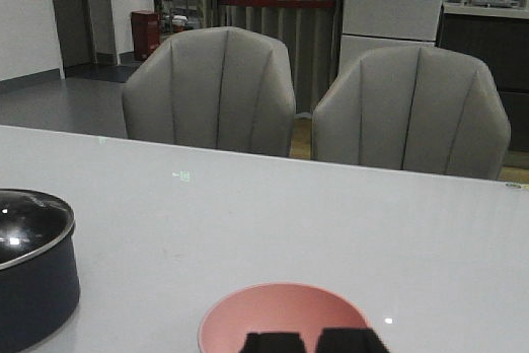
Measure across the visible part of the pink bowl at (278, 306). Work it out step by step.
Physical size ≈ 13.4 cm
Opposite edges: (200, 347), (354, 305)
Apparent size = √((354 - 200)² + (347 - 305)²) = 160 px
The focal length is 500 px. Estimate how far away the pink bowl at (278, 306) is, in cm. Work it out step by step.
Depth = focal length · physical size / apparent size = 500 · 13.4 / 160 = 41.9 cm
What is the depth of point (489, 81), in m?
1.234
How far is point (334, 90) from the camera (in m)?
1.276
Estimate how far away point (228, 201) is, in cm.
75.6
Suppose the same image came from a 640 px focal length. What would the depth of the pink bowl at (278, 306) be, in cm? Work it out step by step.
Depth = focal length · physical size / apparent size = 640 · 13.4 / 160 = 53.6 cm
